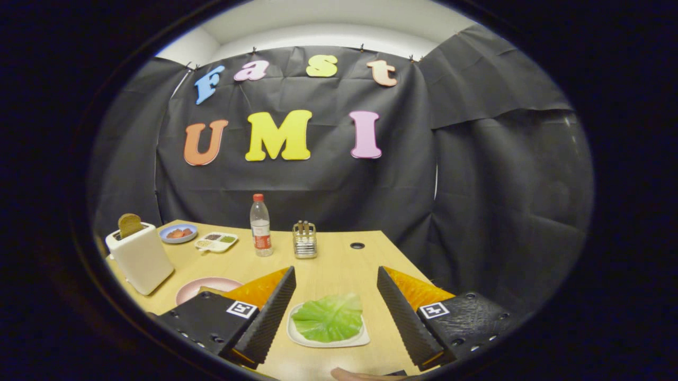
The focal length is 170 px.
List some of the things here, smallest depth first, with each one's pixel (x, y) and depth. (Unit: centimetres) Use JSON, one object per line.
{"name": "white plate", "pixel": [215, 245], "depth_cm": 46.2}
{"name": "plastic bottle", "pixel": [259, 218], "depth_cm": 46.9}
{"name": "metal toast rack", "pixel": [304, 241], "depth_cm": 51.2}
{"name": "orange letter", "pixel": [381, 70], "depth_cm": 78.1}
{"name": "yellow letter", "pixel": [292, 131], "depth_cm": 81.9}
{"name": "pink letter", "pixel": [365, 147], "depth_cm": 87.4}

